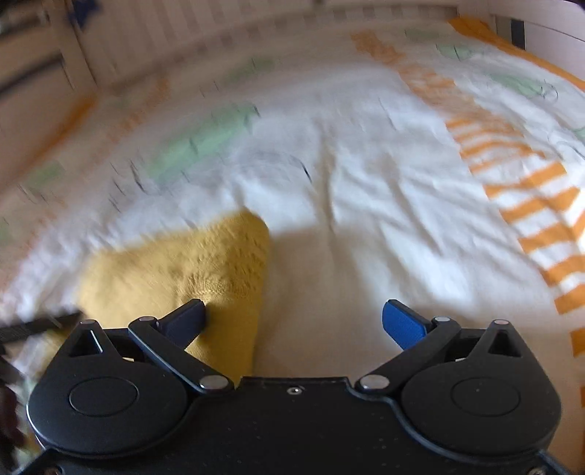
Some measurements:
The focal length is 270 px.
Q1. What depth would a depth sensor at the camera report for the surface at (373, 85)?
A: 655 mm
B: 398 mm
A1. B: 398 mm

Q2. Is the surface at (402, 345) or the surface at (392, 202) the nearer one?
A: the surface at (392, 202)
B: the surface at (402, 345)
A2. B: the surface at (402, 345)

Q3. Give me the depth of the surface at (474, 199).
A: 117 mm
B: 48 mm
C: 75 mm
D: 182 mm
A3. D: 182 mm

Q4. What distance separates the surface at (429, 149) from the camera?
A: 242 mm
B: 140 mm
A4. A: 242 mm

Q5. Not the pixel distance, the real one: how far is the surface at (474, 199) from the surface at (406, 246)?
A: 270 mm
B: 76 mm
C: 177 mm
D: 116 mm
A5. B: 76 mm

Q6. Along the viewing direction, how far away is the surface at (397, 339)?
A: 109 mm
B: 153 mm
C: 78 mm
D: 55 mm
A6. A: 109 mm

Q7. Please estimate how far the surface at (397, 339) lies from the surface at (402, 345).
A7. 5 mm

Q8. What is the depth value of the surface at (406, 246)?
A: 175 mm
B: 287 mm
A8. A: 175 mm

